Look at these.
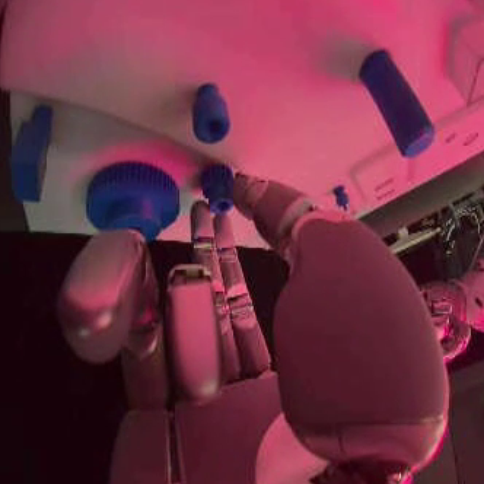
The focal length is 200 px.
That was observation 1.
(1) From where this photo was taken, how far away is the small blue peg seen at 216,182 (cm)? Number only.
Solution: 11
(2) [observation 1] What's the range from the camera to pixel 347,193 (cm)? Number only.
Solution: 18
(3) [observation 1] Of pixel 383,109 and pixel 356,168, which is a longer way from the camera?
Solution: pixel 356,168
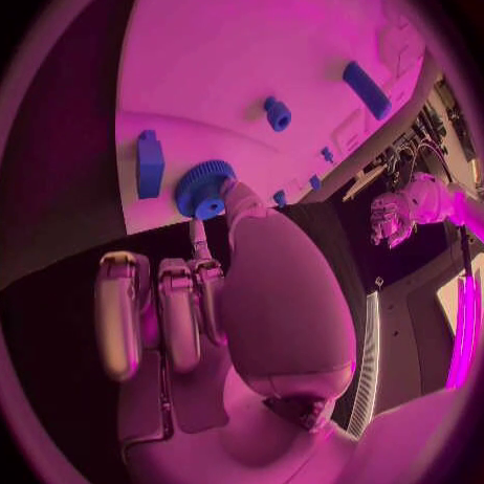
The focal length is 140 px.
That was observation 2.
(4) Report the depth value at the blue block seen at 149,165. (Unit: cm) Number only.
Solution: 5
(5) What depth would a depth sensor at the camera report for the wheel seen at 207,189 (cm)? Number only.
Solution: 11
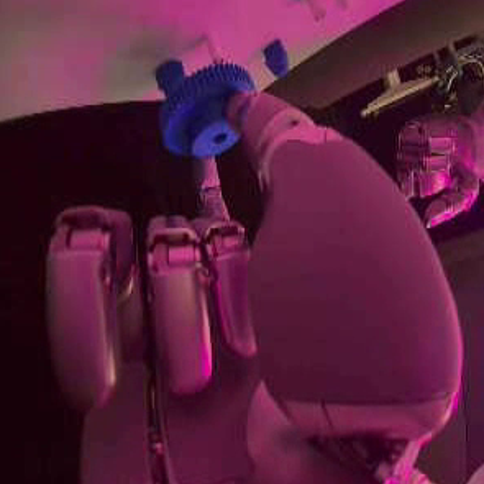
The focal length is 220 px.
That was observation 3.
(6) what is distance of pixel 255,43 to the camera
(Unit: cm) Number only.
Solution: 15
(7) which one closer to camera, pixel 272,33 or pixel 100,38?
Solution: pixel 100,38
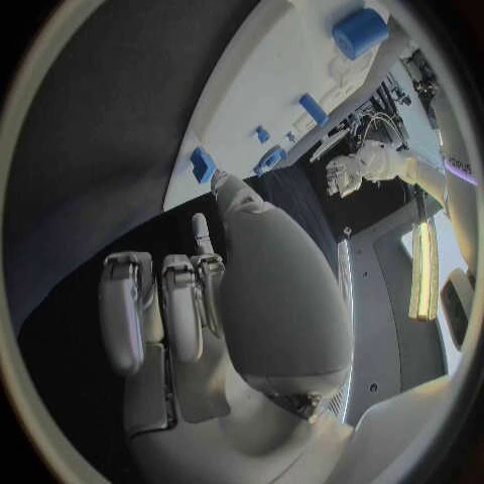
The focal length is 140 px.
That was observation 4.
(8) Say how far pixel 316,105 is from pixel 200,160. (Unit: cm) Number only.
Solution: 15
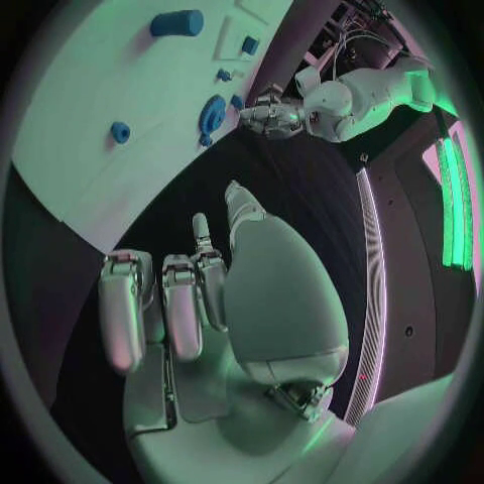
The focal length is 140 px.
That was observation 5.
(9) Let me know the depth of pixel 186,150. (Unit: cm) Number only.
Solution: 21
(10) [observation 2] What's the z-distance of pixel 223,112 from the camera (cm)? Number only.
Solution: 6
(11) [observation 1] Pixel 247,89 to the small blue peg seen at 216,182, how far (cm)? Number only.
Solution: 5
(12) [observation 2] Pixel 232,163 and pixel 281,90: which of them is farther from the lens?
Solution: pixel 232,163
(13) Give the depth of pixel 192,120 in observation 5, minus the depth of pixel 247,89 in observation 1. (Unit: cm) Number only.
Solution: 10
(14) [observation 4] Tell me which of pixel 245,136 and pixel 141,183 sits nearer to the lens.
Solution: pixel 141,183
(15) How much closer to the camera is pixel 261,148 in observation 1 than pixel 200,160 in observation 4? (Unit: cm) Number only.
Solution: 2
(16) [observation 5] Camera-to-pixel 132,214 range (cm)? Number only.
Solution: 17
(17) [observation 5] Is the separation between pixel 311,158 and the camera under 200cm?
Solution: Yes.
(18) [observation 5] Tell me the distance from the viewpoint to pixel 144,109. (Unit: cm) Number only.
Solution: 8
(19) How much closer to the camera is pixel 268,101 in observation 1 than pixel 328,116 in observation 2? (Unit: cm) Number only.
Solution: 3
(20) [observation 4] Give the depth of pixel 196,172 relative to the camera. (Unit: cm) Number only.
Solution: 13
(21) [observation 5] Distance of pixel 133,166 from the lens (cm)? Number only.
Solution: 12
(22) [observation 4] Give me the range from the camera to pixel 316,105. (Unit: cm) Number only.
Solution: 12
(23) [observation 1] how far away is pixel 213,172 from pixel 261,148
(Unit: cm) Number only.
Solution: 3
